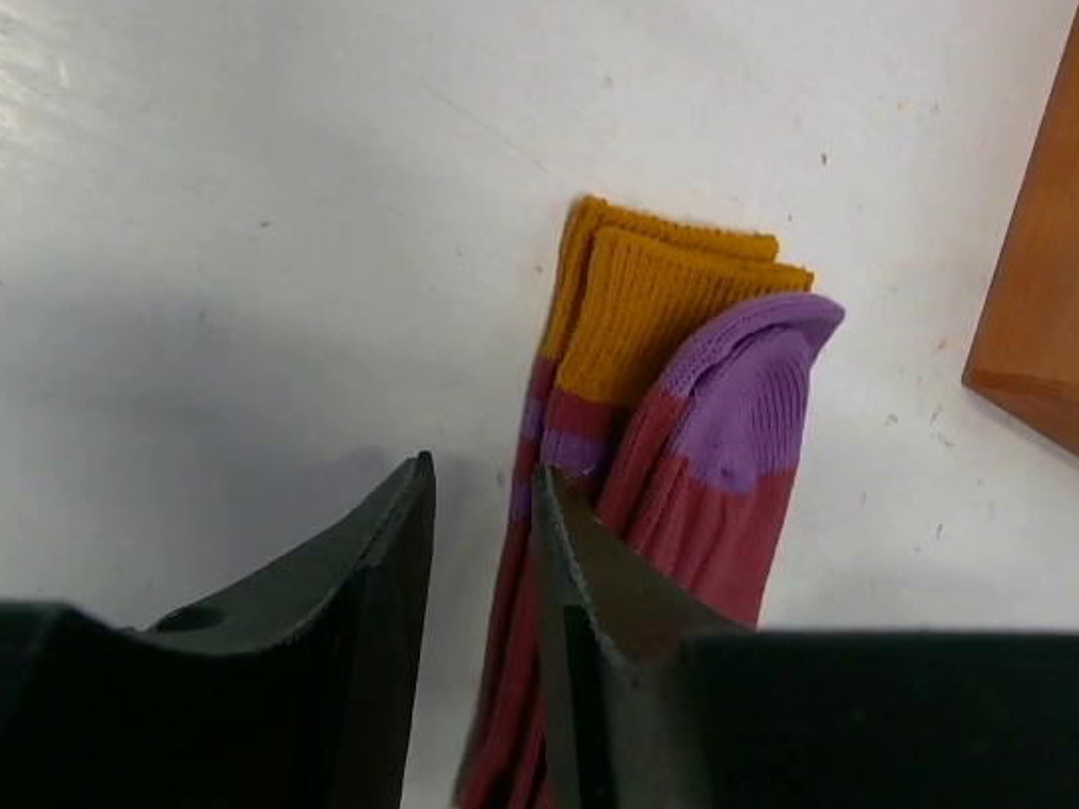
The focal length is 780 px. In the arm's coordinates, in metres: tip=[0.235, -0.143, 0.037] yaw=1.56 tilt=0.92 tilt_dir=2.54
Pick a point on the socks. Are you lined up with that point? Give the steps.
Socks: pixel (677, 441)
Spot straight below the gripper: (407, 447)
Gap right in the image: about 0.050 m
Gap up in the image: about 0.002 m
Image right, in the arm's axes = (cos(yaw), sin(yaw)) = (cos(1.56), sin(1.56)) = (0.011, 1.000)
Image up, in the arm's axes = (-sin(yaw), cos(yaw)) = (-1.000, 0.011)
Move = gap right * image right + gap up * image up = 0.050 * (0.011, 1.000) + 0.002 * (-1.000, 0.011) = (-0.001, 0.050) m
Goal = tip + move = (0.235, -0.143) + (-0.001, 0.050) = (0.234, -0.093) m
Length of the move = sqrt((-0.001)^2 + 0.050^2) = 0.050 m
Lined up (within 0.02 m)? 0.050 >= 0.02, so no
